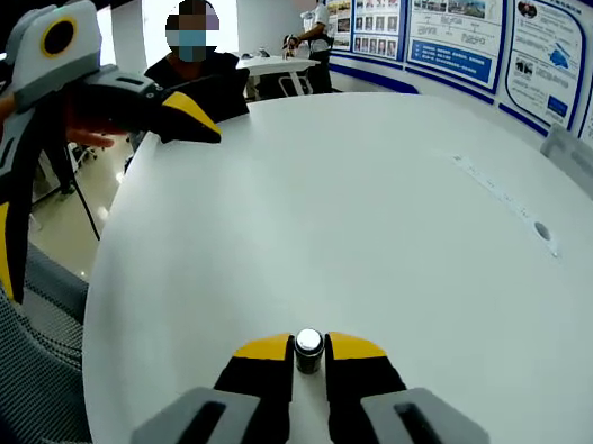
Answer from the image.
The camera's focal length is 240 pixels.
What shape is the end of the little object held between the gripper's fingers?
Its shiny end looks round.
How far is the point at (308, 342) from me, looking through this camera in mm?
102
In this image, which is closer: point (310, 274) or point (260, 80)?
point (310, 274)
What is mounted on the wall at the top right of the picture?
Blue-and-white information posters
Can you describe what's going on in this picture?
A gripper with yellow-tipped fingers holds a small dark object with a shiny end over a white table, while another gripper is at the left and people and wall posters are in the background.
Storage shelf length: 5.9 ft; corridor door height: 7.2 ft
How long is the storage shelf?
The storage shelf is 5.9 ft long.
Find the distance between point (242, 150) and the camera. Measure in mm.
386
